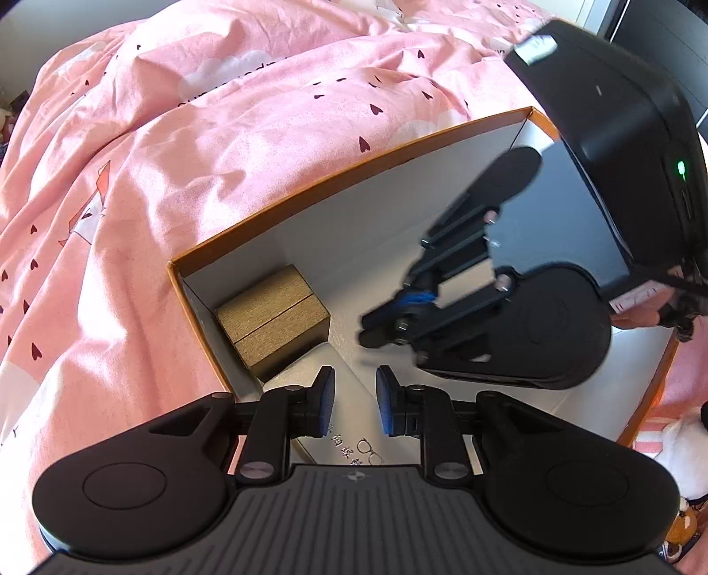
<question>Along the viewing direction, how far away is the orange-rimmed box at pixel (356, 170)?</question>
<answer>17.7 cm</answer>
<question>Quick one: how much further out is point (244, 39) than point (497, 354)?</question>
<answer>23.6 cm</answer>
<question>Need depth of point (96, 269) from the camera.</question>
<answer>20.1 cm</answer>
<question>How far away from the viewer does point (374, 303) sit?</question>
<answer>26.3 cm</answer>
<question>Tell me the distance from the camera to point (288, 109).</question>
<answer>29.4 cm</answer>
<question>Distance between point (374, 303) and the orange-rimmed box at pixel (356, 170) please</question>
<answer>11.6 cm</answer>
<question>What's the depth to point (461, 184)?</question>
<answer>27.9 cm</answer>
<question>Tell me how far into the scene point (274, 132) sits, measured from the camera.</question>
<answer>27.7 cm</answer>
